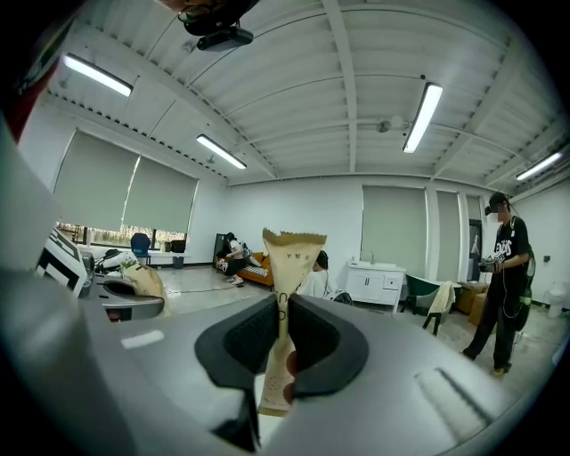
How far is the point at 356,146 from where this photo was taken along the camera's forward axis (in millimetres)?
1997

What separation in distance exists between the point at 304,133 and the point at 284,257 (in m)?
2.44

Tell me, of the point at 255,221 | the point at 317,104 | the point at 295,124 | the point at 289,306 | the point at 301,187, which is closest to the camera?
the point at 289,306

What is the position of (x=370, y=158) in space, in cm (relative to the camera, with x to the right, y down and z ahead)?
(167.5, -137.8, 222.2)

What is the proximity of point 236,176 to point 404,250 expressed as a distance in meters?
4.71

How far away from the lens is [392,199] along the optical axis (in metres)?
2.40

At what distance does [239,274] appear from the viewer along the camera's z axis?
288.5 cm

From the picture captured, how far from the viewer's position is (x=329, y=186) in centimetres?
288.9

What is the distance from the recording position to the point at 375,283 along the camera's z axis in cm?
191.8

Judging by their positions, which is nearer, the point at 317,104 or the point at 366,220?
the point at 317,104

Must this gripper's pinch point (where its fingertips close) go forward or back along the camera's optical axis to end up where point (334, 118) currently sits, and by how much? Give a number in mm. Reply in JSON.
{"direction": "forward", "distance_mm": 1412}

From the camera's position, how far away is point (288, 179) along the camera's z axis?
3.33 meters

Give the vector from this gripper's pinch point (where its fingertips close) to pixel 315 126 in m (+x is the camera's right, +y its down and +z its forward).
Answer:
(0.449, -1.567, 1.589)

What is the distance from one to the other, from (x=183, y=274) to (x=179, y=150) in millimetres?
2891

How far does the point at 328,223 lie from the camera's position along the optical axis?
111.14 inches

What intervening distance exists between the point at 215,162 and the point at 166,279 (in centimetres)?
291.5

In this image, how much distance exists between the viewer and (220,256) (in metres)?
3.20

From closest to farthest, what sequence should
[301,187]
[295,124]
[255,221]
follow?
[295,124] < [301,187] < [255,221]

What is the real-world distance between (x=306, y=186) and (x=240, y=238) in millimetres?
2261

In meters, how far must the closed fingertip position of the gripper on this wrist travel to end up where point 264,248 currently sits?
3.34

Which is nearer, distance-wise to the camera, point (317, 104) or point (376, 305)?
point (317, 104)

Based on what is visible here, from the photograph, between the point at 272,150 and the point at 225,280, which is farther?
the point at 225,280

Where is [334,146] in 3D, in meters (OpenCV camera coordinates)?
(0.873, -1.483, 2.127)

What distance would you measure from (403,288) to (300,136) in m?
3.32

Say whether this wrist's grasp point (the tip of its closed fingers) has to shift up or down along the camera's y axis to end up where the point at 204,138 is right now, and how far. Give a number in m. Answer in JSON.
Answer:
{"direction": "up", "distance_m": 1.440}

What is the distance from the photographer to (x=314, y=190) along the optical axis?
118.90 inches

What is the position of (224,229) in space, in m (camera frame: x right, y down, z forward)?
(-1.901, 0.017, 3.982)
